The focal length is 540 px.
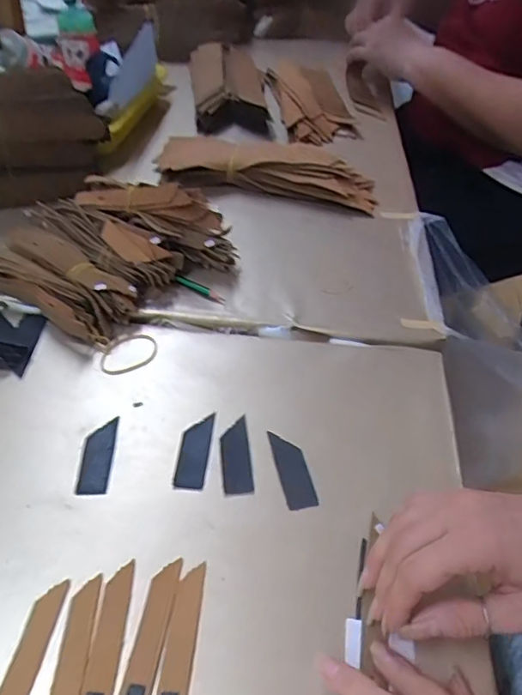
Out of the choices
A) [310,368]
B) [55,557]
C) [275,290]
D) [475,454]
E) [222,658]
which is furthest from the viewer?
[475,454]

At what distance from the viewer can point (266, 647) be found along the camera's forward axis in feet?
1.018

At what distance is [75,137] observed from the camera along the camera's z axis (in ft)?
1.857

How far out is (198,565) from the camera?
346 mm

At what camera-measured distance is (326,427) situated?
42.4 centimetres

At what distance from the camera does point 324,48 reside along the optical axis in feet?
3.077

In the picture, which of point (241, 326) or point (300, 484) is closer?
point (300, 484)

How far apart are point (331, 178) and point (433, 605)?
472 mm

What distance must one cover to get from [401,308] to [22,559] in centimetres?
37.0

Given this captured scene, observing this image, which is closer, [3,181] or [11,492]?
[11,492]

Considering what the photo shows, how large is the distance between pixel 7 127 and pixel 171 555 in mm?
445

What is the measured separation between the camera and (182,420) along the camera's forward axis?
1.389 feet

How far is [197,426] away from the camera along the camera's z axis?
42.0 cm

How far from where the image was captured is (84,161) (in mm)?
590

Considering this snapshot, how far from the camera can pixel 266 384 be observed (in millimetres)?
450

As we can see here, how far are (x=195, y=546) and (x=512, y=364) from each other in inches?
15.40

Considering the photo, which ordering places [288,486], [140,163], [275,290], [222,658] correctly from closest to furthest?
[222,658]
[288,486]
[275,290]
[140,163]

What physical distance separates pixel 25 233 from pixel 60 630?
368 millimetres

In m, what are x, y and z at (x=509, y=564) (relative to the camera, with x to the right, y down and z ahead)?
(0.126, 0.110, 0.275)

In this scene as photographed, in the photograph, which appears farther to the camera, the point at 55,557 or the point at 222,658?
the point at 55,557

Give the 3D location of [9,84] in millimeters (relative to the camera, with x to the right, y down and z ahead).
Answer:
(-256, -268, 553)

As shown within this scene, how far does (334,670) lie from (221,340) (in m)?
0.277

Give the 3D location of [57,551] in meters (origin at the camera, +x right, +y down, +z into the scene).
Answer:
(-0.130, 0.130, 0.347)
